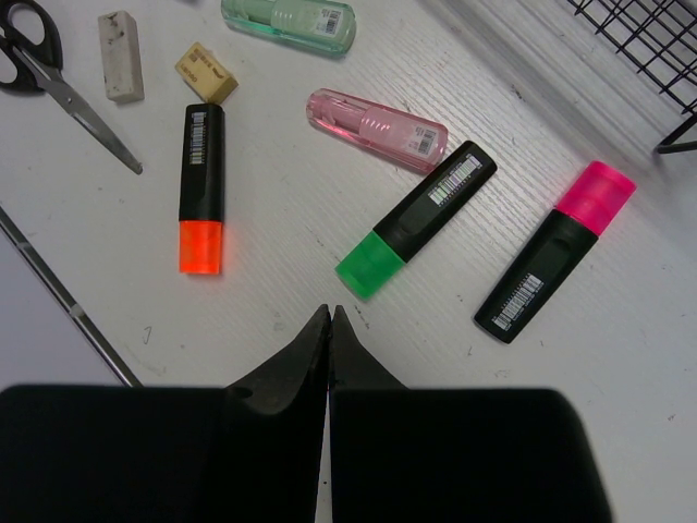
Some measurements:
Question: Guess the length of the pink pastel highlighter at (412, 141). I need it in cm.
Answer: ~8.4 centimetres

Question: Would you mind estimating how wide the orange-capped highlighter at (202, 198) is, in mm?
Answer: ~26 millimetres

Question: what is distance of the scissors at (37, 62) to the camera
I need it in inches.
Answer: ~11.4 inches

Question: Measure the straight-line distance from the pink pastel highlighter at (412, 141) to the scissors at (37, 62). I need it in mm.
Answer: ~265 millimetres

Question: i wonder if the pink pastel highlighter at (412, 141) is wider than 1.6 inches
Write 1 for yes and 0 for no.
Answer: 0

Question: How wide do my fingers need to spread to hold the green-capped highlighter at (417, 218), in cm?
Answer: ~2.6 centimetres

